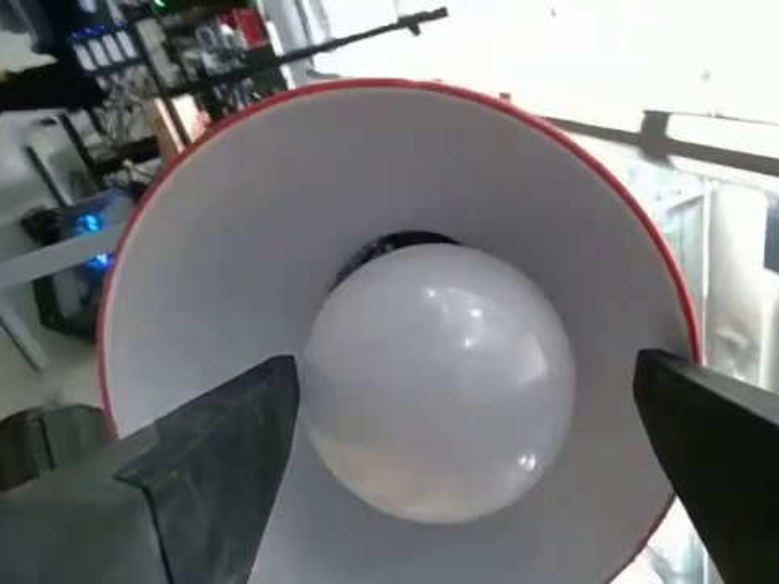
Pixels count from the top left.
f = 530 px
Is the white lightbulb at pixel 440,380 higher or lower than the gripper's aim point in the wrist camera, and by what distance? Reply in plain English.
Just 0.2 in up.
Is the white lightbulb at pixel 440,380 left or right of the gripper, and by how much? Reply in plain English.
0.2 in to the left.
